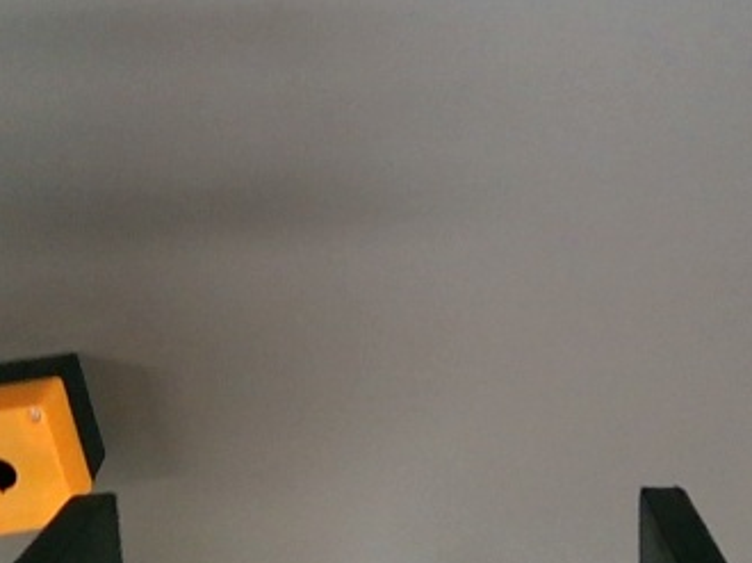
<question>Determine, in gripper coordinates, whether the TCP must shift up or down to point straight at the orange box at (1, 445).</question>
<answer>You'd move down.</answer>
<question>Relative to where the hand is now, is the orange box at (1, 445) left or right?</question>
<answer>Should be left.</answer>
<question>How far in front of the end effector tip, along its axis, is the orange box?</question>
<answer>About 31.4 centimetres.</answer>
